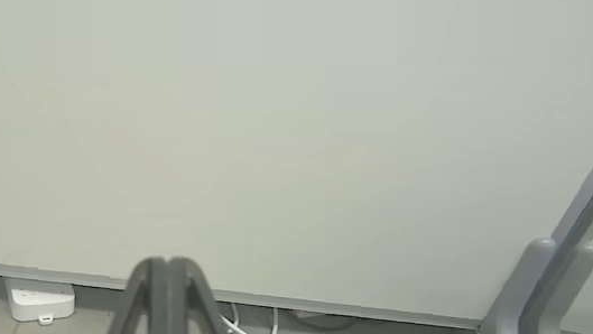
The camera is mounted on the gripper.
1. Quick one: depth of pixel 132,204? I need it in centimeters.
Around 70.5 centimeters.
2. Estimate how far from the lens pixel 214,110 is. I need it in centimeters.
Around 67.7 centimeters.
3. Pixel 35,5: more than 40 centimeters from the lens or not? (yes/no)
Yes.
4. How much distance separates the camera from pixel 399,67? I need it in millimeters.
Around 707 millimeters.
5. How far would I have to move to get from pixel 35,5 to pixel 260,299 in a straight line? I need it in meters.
Around 0.505 meters.
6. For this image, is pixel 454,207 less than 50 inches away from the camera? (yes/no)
Yes.
